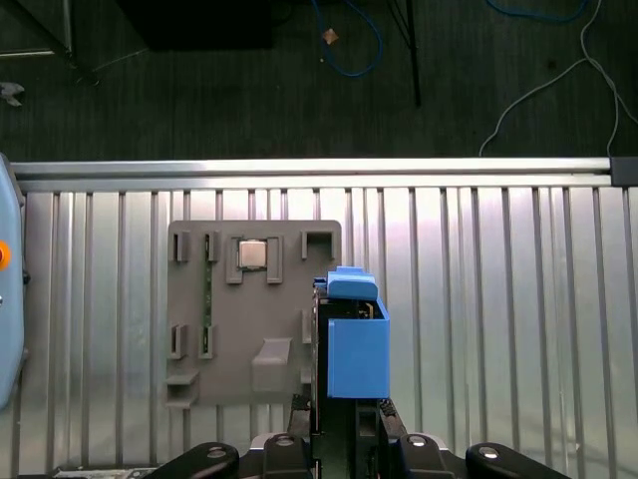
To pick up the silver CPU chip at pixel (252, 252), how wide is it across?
Approx. 3.1 centimeters
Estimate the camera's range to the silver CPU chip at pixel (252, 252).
Approx. 46.1 centimeters
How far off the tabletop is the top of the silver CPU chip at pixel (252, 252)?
Approx. 1.9 centimeters
